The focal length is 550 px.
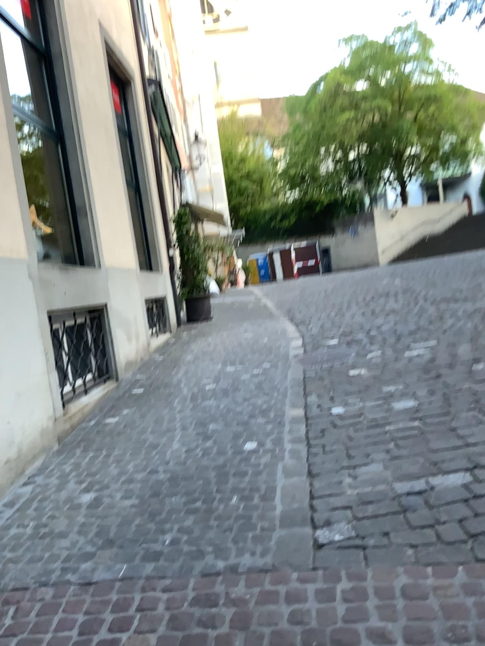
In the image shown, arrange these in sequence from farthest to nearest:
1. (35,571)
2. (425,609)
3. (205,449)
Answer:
(205,449)
(35,571)
(425,609)

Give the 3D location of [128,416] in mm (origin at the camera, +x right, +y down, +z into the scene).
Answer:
(-969, 790, 4660)

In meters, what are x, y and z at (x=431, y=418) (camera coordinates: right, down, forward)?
(1.21, 0.62, 3.55)

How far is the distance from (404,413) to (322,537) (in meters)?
1.55

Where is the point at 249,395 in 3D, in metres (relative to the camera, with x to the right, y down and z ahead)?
(0.06, 0.62, 4.73)

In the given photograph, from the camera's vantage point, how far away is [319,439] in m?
3.50

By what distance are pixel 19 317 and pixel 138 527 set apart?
1.81 metres

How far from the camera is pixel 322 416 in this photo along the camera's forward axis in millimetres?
3944

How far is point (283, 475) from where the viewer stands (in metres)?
3.07

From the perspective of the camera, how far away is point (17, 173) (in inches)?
158

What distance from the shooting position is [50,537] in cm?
275

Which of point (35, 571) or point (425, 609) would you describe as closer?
point (425, 609)

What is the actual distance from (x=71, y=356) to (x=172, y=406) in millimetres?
971

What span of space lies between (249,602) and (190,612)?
22 centimetres

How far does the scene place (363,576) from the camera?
2.08 m

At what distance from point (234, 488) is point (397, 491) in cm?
86

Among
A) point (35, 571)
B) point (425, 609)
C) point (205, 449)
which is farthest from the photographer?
point (205, 449)

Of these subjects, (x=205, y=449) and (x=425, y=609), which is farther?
(x=205, y=449)

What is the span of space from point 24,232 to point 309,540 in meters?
2.92

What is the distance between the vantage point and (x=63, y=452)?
13.1 feet

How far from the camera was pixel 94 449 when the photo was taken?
13.0 feet

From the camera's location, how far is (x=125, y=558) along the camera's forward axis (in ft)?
8.07
